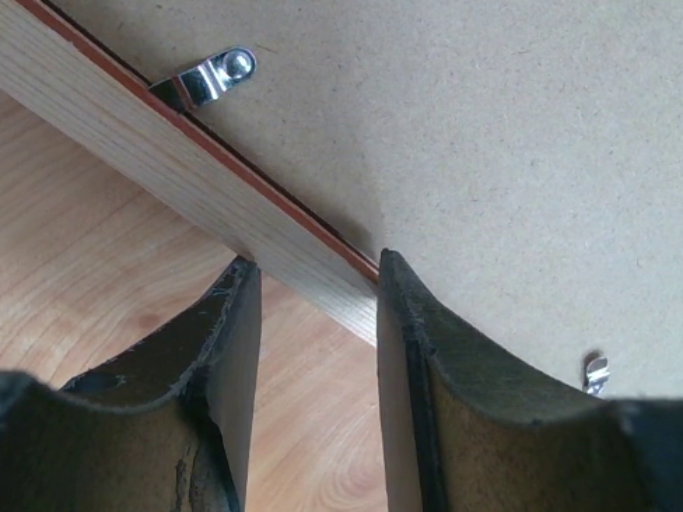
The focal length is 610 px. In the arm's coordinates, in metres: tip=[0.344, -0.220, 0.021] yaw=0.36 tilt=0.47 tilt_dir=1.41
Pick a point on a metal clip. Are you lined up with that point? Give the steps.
Metal clip: pixel (216, 76)
Where the gripper would land: (318, 260)
Error right in the picture ≈ -0.021 m
Error up in the picture ≈ 0.046 m
Picture right, in the arm's axes = (cos(yaw), sin(yaw)) = (cos(0.36), sin(0.36)) = (0.936, 0.352)
Picture up, in the arm's axes = (-sin(yaw), cos(yaw)) = (-0.352, 0.936)
Move = error right * picture right + error up * picture up = -0.021 * (0.936, 0.352) + 0.046 * (-0.352, 0.936) = (-0.036, 0.036) m
Goal = tip + move = (0.344, -0.220) + (-0.036, 0.036) = (0.308, -0.184) m
Length of the move = sqrt((-0.036)^2 + 0.036^2) = 0.051 m
Lined up (within 0.02 m)? 0.051 >= 0.02, so no
